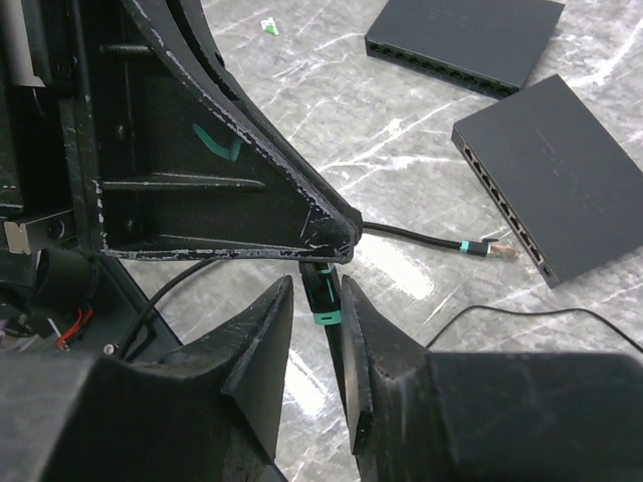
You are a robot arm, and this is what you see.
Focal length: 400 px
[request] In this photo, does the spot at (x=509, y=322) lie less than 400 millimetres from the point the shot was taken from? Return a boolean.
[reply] True
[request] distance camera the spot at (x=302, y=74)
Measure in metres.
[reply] 0.425 metres.
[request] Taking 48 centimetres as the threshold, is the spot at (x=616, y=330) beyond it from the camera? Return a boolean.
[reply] False
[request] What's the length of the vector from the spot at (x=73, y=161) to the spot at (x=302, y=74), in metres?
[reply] About 0.347 metres, straight-line.
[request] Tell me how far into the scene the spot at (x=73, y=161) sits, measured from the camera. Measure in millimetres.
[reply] I'd say 118 millimetres.
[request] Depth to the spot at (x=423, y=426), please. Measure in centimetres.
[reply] 3.5 centimetres from the camera.
